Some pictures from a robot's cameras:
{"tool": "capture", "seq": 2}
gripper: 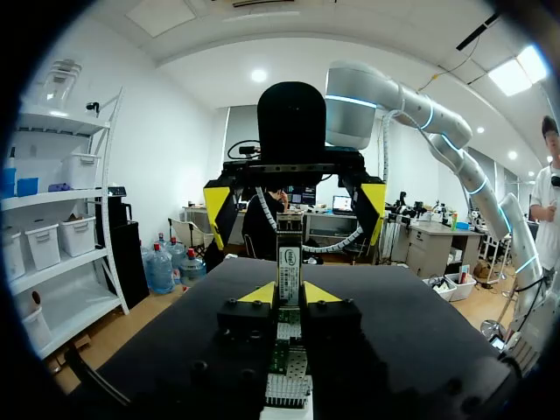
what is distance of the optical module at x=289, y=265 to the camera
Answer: 10.7 cm.
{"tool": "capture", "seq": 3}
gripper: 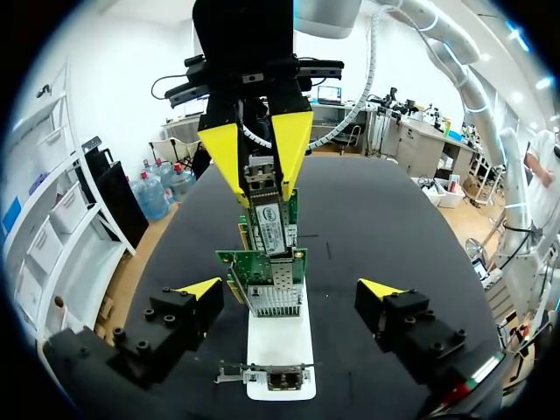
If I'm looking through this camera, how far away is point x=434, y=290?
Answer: 22.6 cm.
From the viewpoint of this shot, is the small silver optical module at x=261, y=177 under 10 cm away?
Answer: Yes.
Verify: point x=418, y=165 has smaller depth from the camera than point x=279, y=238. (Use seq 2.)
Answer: No.
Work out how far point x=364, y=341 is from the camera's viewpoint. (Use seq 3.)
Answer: 18.5 cm.
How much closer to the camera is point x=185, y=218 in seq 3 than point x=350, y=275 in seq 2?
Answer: 17.2 cm.
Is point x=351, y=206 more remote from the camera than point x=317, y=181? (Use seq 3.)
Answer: No.
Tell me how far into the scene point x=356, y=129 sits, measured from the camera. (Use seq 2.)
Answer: 28.3 cm.
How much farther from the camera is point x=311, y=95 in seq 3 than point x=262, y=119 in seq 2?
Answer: 207.4 cm.
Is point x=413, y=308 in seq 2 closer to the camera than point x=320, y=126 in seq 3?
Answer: Yes.
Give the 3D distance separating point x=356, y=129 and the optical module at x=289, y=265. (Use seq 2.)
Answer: 27.8 cm.
